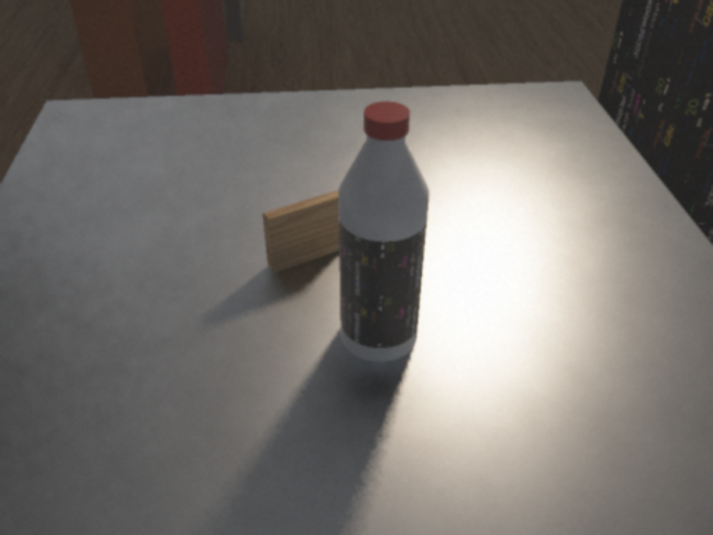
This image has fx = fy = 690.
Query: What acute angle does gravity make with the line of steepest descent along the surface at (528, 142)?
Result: around 90°
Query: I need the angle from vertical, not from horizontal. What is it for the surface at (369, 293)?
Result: around 0°
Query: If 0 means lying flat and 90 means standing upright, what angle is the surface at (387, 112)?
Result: around 0°
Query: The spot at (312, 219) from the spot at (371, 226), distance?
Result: around 0.161m
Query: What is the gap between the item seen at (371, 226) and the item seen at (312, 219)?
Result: around 0.081m
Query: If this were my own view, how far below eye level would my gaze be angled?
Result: around 39°
